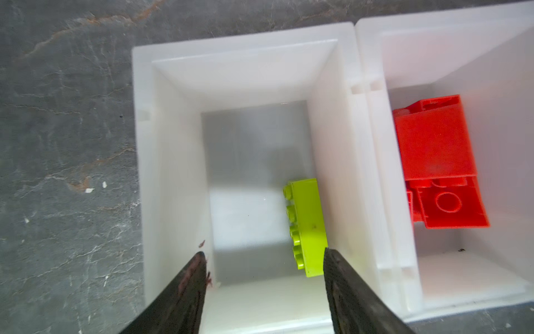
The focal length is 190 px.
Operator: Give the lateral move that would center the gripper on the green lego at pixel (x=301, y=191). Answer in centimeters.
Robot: 2.7 right
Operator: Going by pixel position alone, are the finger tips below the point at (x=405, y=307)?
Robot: no
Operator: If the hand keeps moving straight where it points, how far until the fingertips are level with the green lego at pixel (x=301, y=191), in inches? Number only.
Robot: 2.0
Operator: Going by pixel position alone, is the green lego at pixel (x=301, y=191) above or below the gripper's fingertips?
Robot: above
